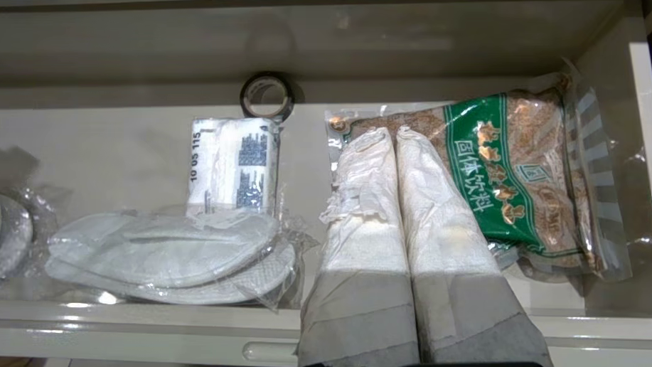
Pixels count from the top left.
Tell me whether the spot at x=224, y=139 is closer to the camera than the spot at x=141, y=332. no
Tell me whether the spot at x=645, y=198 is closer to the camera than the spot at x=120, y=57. yes
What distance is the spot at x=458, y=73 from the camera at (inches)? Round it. Depth: 20 inches.
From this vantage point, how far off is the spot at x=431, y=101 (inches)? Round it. That's 20 inches.
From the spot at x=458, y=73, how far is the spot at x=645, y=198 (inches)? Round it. Looks like 9 inches.
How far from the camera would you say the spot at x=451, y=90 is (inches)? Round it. It's about 20 inches away.
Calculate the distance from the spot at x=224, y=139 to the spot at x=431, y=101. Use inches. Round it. I get 9 inches.
